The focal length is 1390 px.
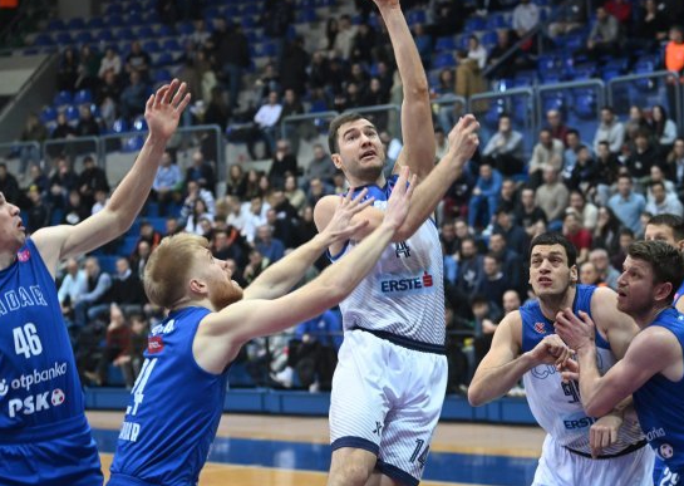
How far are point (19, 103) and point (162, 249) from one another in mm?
23499

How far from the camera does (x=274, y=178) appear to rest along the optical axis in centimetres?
1904

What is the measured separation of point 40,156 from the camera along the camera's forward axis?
22.1 metres

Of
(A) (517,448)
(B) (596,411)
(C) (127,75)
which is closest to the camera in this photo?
(B) (596,411)

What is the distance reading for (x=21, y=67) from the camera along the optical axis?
29.0 metres

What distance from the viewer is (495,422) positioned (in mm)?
15533

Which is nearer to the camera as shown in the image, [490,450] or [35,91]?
[490,450]

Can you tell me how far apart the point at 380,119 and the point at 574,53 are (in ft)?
11.9

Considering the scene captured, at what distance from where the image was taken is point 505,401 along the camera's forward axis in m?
15.4

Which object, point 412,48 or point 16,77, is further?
point 16,77

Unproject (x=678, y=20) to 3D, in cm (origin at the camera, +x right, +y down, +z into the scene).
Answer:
(469, -310, 1931)

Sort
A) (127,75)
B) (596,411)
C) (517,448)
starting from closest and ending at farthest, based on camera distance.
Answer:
(596,411) → (517,448) → (127,75)

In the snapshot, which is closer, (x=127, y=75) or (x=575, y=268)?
(x=575, y=268)

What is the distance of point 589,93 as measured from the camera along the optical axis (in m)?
16.7

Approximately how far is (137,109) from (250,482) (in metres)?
13.3

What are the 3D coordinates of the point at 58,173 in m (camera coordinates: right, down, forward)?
(-4.39, -1.07, 21.55)

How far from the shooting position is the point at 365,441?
19.5ft

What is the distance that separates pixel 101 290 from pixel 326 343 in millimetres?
4002

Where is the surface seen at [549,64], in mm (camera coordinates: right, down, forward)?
(3081, -2651, 20612)

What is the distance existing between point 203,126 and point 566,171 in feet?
22.4

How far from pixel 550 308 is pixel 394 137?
12.1 metres

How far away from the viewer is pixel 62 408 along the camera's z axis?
19.1ft

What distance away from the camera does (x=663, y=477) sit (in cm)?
633
